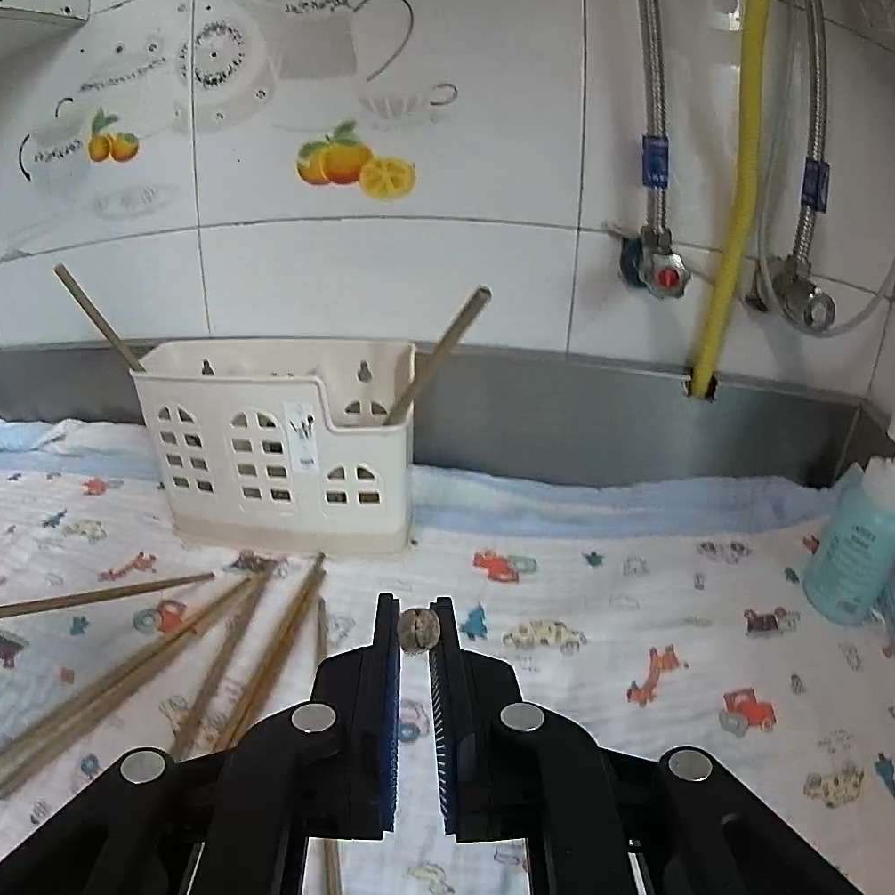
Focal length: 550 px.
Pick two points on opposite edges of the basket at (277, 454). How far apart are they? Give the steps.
Physical span ≈ 15.5 cm
Edge pixels: (268, 551), (273, 339)
Span in the image = √((273 − 268)² + (551 − 339)²) = 212 px
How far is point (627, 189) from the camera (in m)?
0.37
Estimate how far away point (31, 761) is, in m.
0.23
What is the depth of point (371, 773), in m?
0.07
